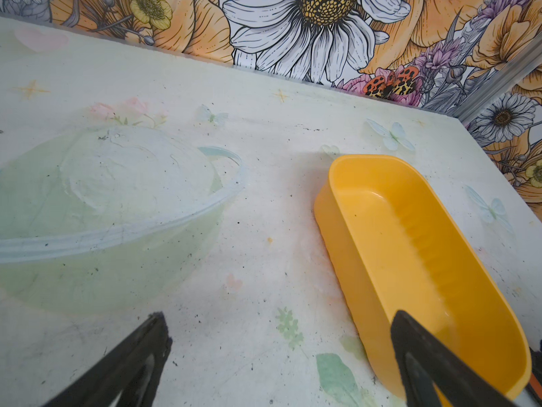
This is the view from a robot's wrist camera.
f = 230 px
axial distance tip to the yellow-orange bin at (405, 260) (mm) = 177
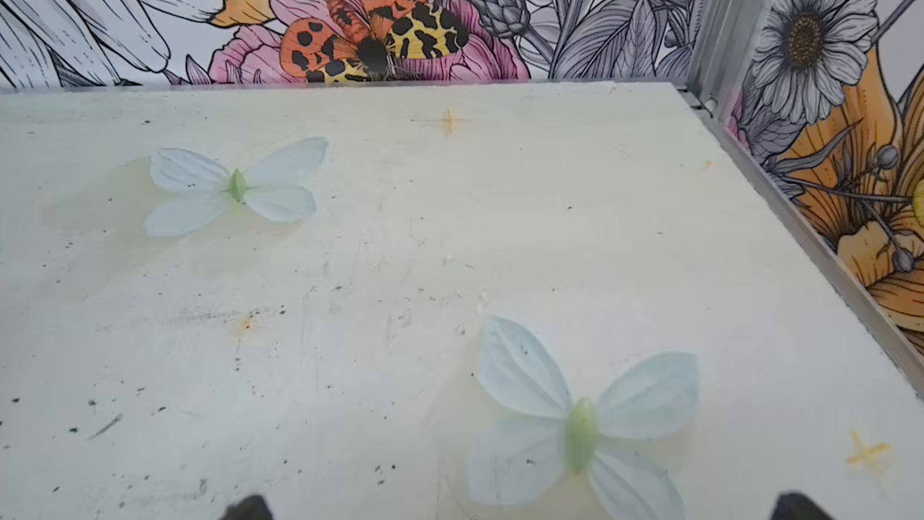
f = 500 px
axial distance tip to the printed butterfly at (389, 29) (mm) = 380
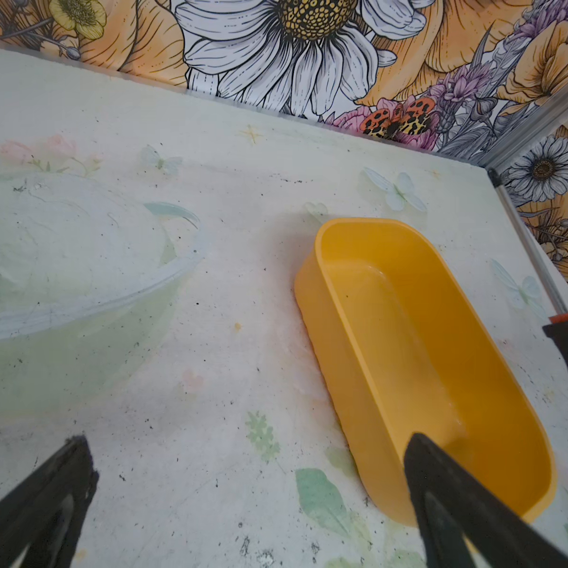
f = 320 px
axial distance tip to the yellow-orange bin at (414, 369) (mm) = 191
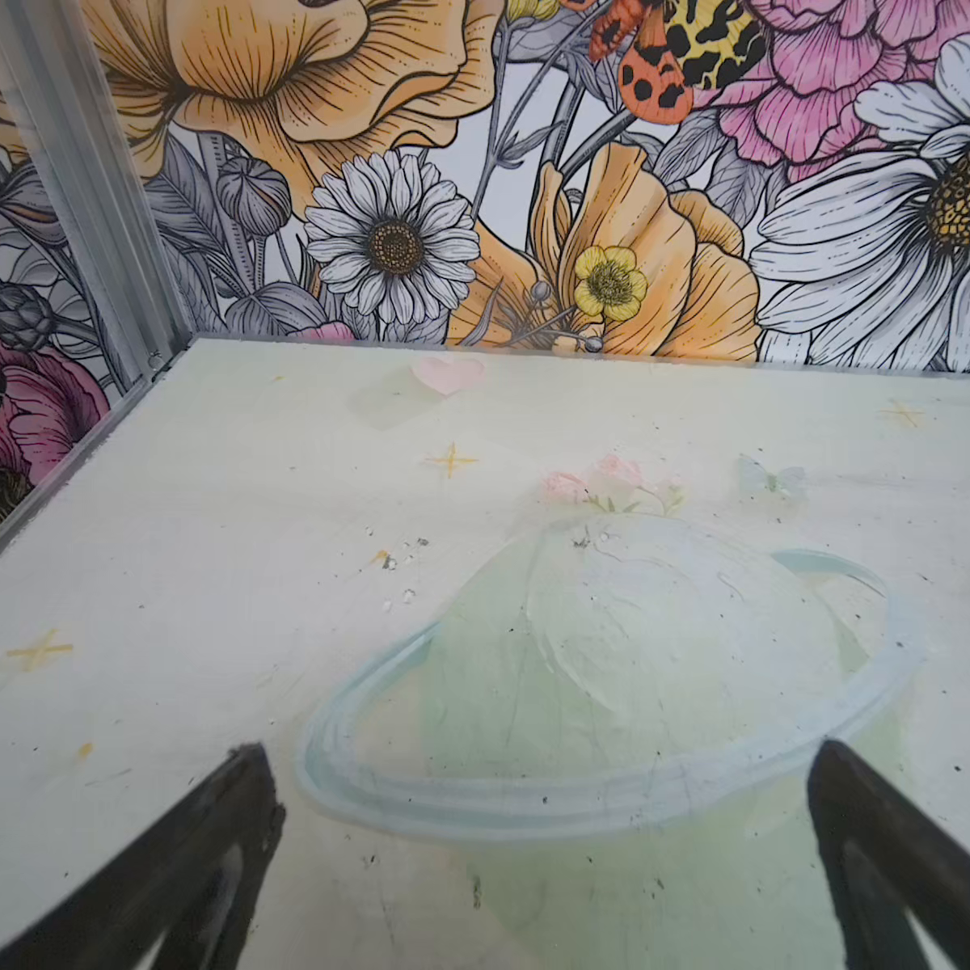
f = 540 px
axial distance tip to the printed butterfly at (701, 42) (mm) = 357
